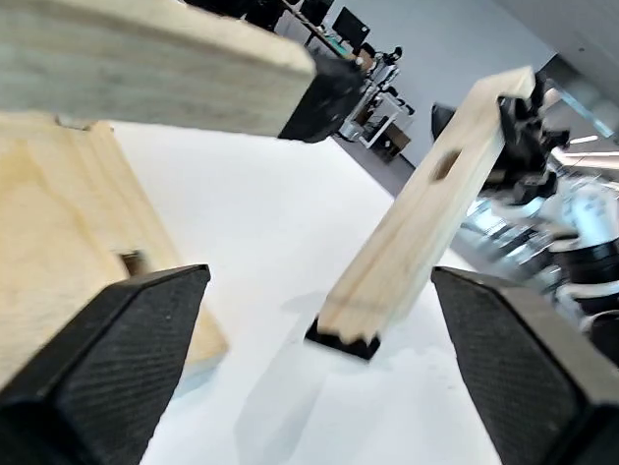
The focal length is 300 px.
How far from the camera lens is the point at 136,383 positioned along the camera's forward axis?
2.38 inches

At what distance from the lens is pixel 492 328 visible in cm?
6.4

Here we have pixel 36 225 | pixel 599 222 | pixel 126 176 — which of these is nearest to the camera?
pixel 36 225

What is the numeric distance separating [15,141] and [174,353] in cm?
20.2

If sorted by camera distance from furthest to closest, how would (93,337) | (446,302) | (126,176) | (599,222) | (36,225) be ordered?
(599,222) > (126,176) > (36,225) > (446,302) > (93,337)

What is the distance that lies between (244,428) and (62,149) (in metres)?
0.21

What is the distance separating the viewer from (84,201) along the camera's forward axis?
0.19 metres

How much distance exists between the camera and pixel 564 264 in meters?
0.32

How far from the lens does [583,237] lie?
308 millimetres

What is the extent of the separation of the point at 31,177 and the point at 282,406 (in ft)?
0.66

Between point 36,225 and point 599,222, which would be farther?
point 599,222

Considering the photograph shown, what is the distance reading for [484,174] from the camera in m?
0.23

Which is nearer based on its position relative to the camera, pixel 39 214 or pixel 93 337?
pixel 93 337

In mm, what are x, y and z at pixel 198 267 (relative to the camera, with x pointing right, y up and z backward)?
(-35, -11, -95)

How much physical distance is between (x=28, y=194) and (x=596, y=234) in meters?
0.47

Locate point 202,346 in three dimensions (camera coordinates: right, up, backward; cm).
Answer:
(-6.3, -6.8, -17.3)

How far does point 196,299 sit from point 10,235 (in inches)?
4.84

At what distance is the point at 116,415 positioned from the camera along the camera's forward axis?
0.06 meters

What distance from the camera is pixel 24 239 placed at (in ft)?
0.49

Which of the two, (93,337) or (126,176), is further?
(126,176)

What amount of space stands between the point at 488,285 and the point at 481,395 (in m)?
0.03

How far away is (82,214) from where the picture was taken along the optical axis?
179 mm

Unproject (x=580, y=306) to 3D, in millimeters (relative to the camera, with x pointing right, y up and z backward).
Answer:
(294, -80, -311)
